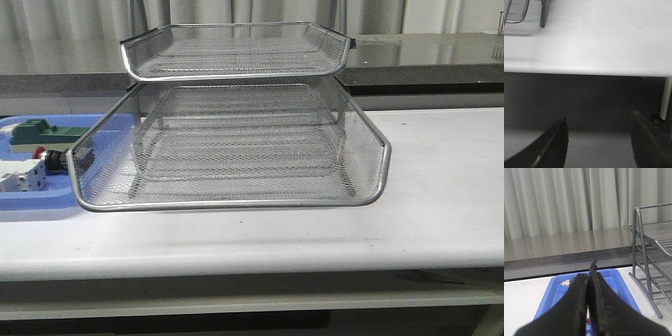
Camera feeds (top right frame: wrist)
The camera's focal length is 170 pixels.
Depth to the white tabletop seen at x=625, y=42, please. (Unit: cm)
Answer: 41.3
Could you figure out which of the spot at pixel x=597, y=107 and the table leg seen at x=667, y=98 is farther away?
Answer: spot at pixel x=597, y=107
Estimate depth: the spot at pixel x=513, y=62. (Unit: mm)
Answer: 399
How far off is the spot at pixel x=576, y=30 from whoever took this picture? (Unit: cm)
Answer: 42.7
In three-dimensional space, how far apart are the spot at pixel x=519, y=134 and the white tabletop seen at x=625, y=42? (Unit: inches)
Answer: 37.8
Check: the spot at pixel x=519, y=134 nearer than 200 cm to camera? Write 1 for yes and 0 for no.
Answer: 1
